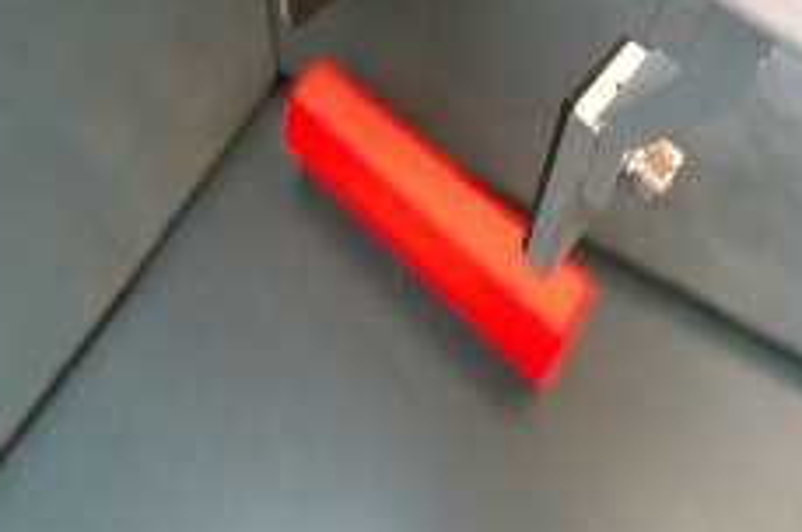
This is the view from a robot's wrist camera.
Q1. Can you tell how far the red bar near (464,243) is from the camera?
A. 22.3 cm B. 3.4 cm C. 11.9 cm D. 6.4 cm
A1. A

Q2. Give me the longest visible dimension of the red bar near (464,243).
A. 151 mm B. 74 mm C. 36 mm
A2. A

